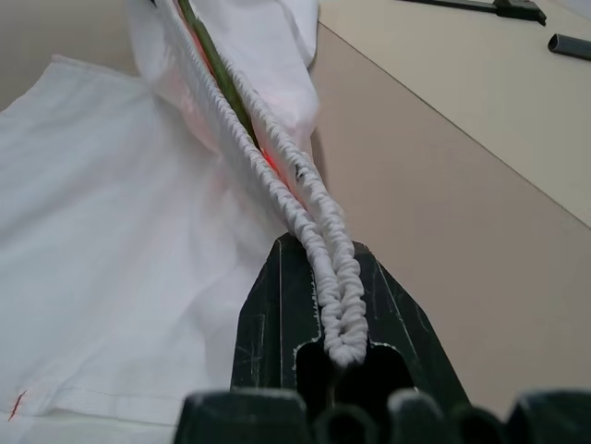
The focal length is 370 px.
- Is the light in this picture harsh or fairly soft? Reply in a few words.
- Fairly soft
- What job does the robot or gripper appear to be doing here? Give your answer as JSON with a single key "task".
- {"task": "handling white cloth"}
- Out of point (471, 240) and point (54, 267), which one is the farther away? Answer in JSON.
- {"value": "point (471, 240)"}
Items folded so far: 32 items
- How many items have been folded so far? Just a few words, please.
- 32 items
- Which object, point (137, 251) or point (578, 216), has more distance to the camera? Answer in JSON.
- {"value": "point (578, 216)"}
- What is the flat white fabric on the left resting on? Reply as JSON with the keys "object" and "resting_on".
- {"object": "white fabric", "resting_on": "beige surface"}
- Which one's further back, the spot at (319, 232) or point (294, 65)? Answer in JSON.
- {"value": "point (294, 65)"}
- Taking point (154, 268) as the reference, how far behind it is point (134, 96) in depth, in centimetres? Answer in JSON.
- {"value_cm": 9.1}
